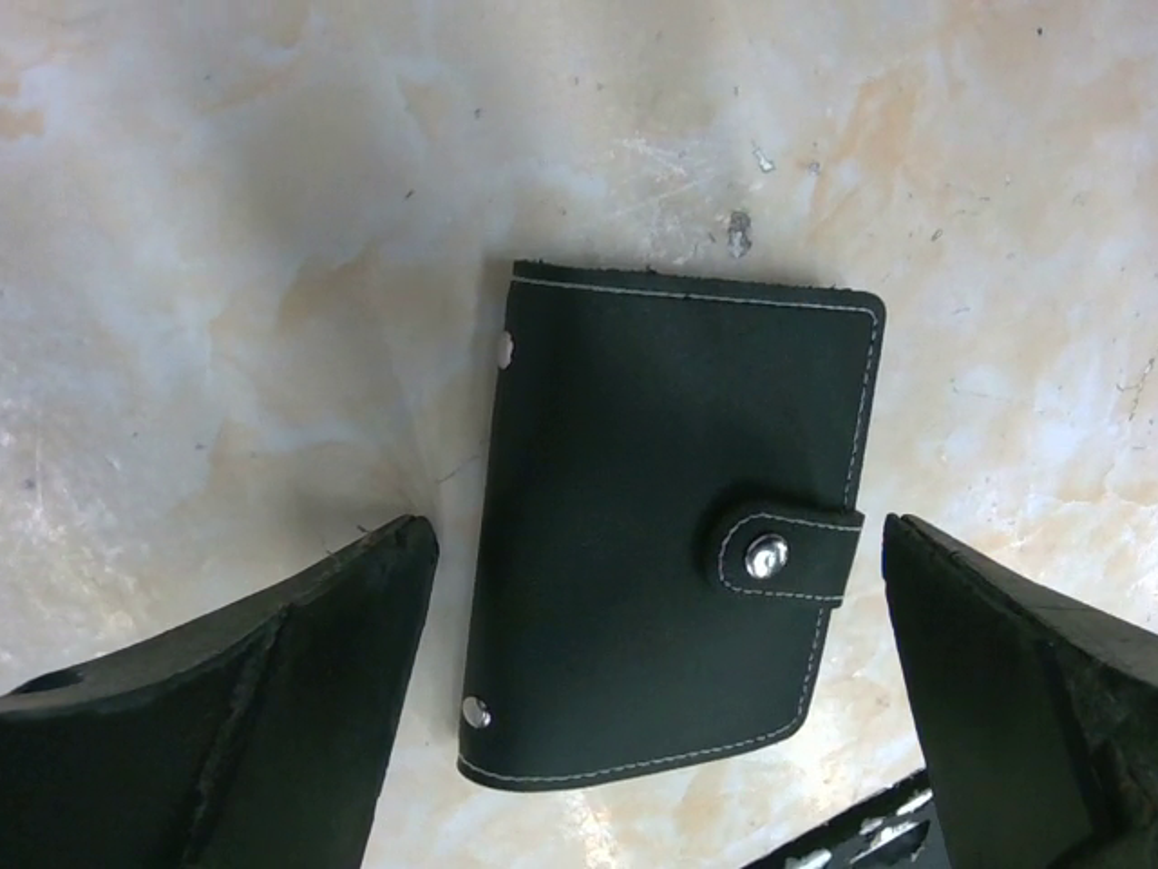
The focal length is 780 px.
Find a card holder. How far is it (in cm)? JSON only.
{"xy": [686, 384], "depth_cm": 14.6}
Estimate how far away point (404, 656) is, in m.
0.135
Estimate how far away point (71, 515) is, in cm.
13.1
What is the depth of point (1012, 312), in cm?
18.9
